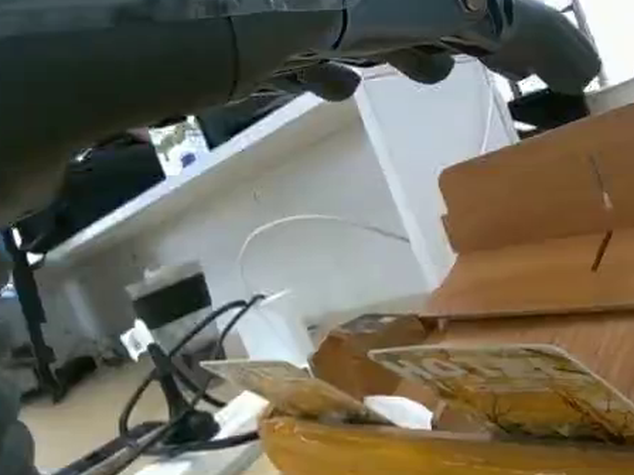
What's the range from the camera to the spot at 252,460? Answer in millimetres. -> The camera is 401 millimetres from the spot at 252,460.
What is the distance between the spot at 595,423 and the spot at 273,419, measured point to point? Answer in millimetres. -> It comes to 146 millimetres.
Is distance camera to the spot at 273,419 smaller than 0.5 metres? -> Yes
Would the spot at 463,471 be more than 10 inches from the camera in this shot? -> No
